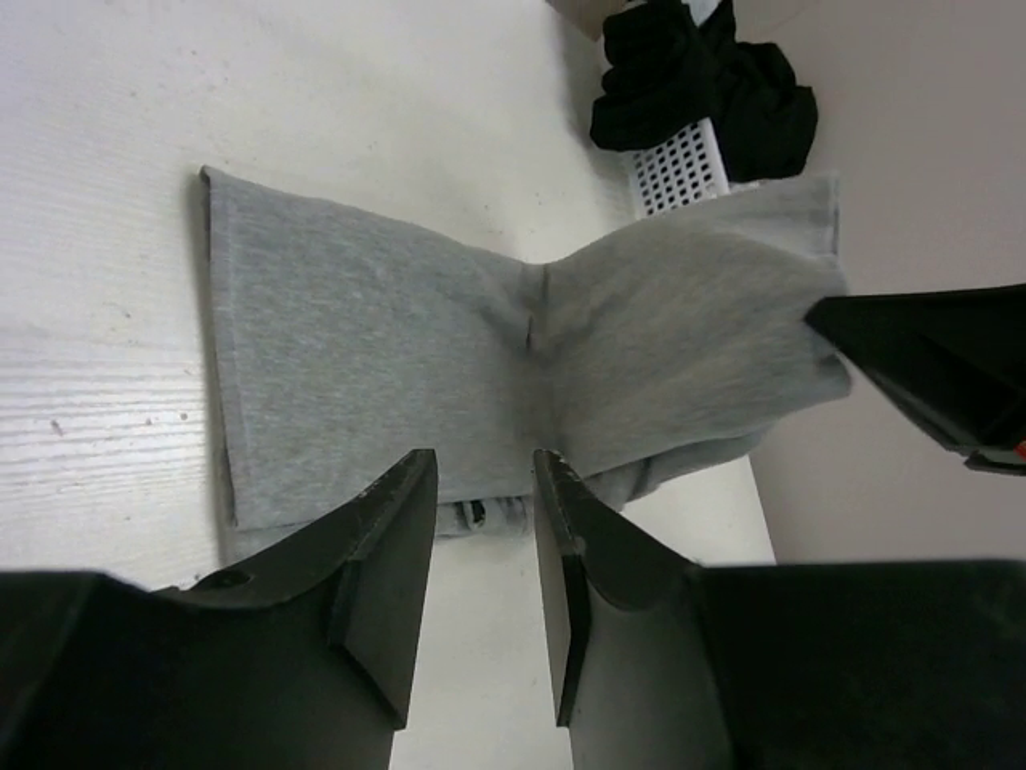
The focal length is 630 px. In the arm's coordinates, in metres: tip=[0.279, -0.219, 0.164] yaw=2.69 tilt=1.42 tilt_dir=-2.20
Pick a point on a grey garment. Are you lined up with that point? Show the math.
Grey garment: pixel (375, 337)
Where the gripper would land if it went straight down: (192, 550)
Offset right in the picture ≈ 0.069 m
Offset up in the picture ≈ 0.124 m
Picture right, in the arm's axes = (cos(yaw), sin(yaw)) = (cos(2.69), sin(2.69)) = (-0.900, 0.436)
Picture up, in the arm's axes = (-sin(yaw), cos(yaw)) = (-0.436, -0.900)
Move = offset right × picture right + offset up × picture up = 0.069 × (-0.900, 0.436) + 0.124 × (-0.436, -0.900) = (-0.116, -0.082) m
Goal = tip + move = (0.279, -0.219) + (-0.116, -0.082) = (0.163, -0.301) m
Length of the move = √((-0.116)² + (-0.082)²) = 0.142 m
Lined up (within 0.02 m)? 0.142 ≥ 0.02, so no
